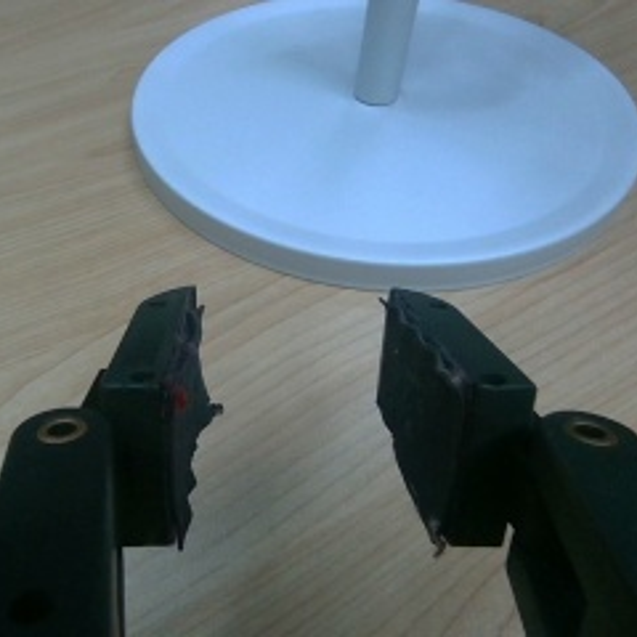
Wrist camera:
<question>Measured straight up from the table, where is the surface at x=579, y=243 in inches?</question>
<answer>~0.0 inches.</answer>
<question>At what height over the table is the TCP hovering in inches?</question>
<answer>~2.0 inches.</answer>
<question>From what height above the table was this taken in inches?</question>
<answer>~5.7 inches.</answer>
